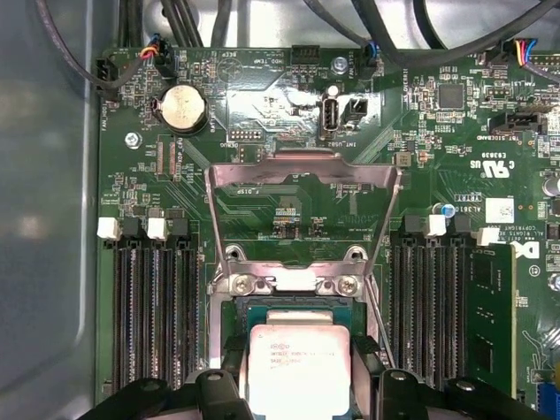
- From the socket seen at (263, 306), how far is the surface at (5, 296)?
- about 9.2 centimetres
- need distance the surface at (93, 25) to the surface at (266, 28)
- about 8.1 centimetres
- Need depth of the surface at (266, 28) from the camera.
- about 17.7 centimetres
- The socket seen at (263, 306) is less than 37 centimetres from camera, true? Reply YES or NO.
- YES
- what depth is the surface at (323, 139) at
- about 16.2 centimetres
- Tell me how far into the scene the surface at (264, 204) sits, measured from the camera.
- about 16.1 centimetres
